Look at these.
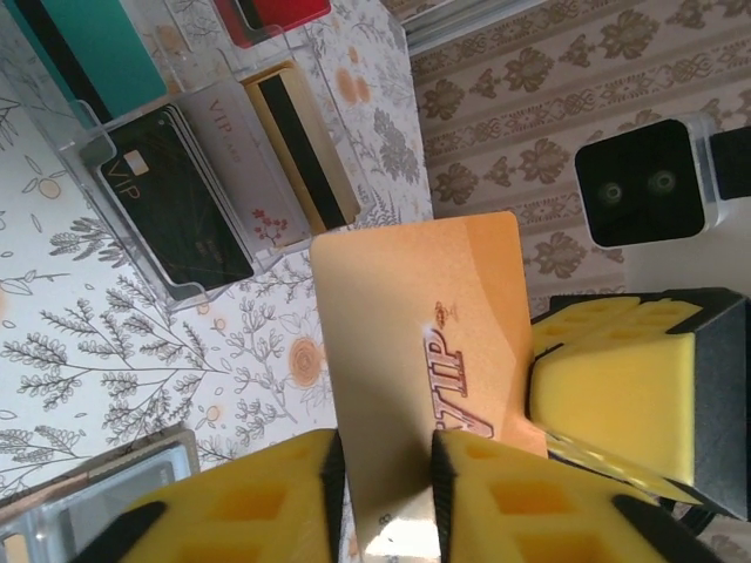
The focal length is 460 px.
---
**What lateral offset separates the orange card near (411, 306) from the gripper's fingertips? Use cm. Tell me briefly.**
Just about 0.4 cm right.

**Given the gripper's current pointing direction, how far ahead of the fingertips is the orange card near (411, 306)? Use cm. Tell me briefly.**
1.0 cm along the approach axis.

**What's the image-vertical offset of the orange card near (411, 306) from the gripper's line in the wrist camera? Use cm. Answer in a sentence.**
You need 2.8 cm up.

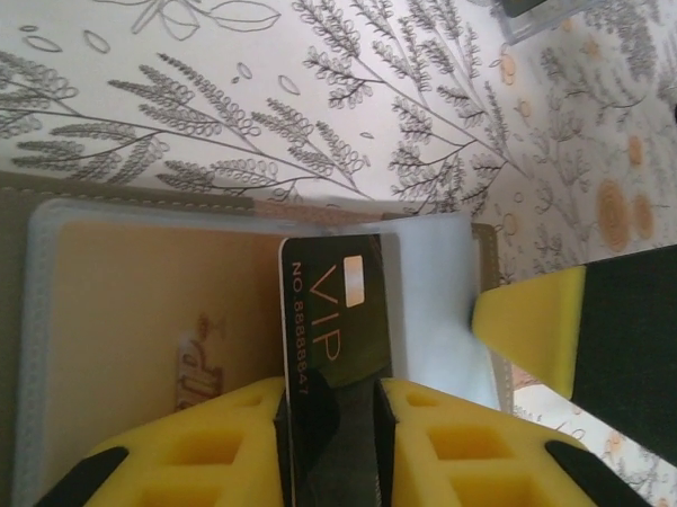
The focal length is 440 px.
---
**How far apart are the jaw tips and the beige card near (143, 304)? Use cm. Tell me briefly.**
My estimate: 4.4 cm.

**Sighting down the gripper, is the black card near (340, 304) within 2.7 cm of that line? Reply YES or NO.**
YES

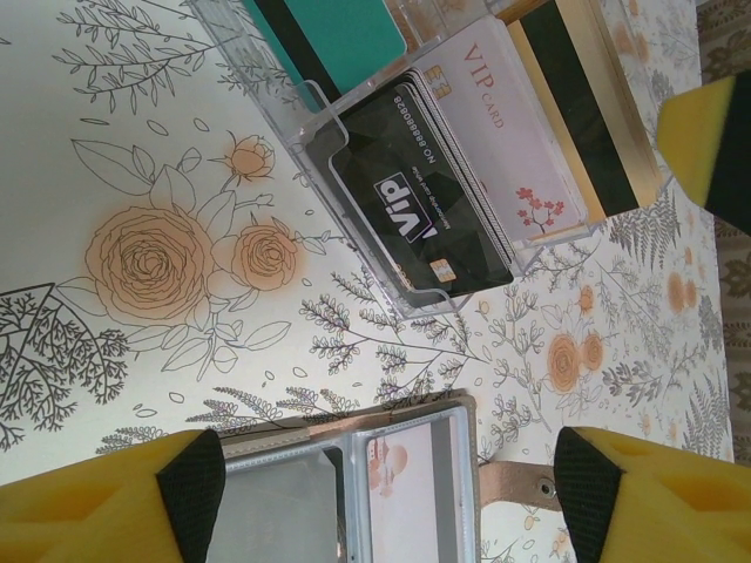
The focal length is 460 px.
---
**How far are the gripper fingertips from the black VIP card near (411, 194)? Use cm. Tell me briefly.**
Estimated at 11.4 cm.

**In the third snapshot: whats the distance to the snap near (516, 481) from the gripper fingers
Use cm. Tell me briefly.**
Approximately 18.2 cm.

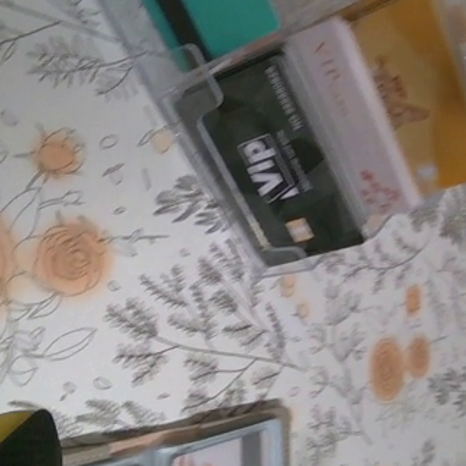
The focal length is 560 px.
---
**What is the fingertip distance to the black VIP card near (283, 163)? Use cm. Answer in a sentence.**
I estimate 16.1 cm.

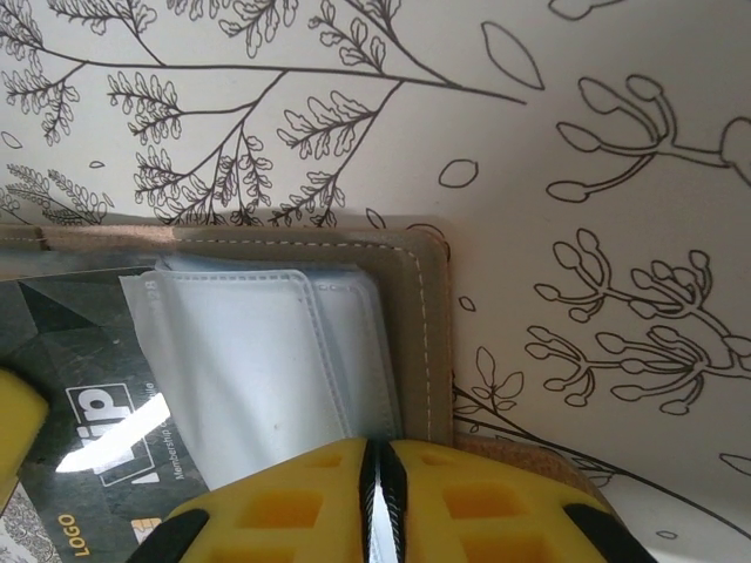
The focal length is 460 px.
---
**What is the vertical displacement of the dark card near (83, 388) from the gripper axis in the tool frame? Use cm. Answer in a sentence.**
The dark card near (83, 388) is 0.2 cm up.

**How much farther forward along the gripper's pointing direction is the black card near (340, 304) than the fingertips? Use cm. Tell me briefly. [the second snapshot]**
Around 1.1 cm to go.

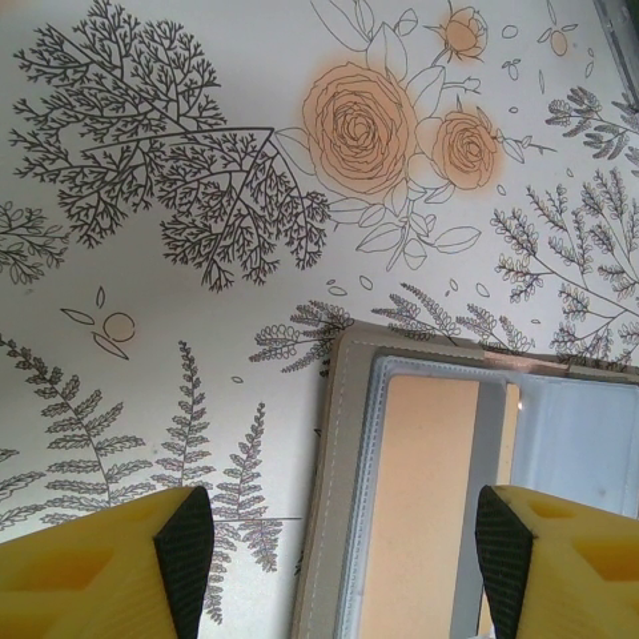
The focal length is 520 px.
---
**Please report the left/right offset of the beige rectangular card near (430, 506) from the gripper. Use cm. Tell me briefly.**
For the beige rectangular card near (430, 506): 2.8 cm right.

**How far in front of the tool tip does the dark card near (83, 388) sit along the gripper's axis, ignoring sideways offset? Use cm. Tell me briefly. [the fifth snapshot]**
About 1.9 cm, forward only.

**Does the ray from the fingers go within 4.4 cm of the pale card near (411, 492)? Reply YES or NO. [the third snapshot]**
NO

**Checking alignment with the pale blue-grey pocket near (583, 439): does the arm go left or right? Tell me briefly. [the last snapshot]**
Looks like right.

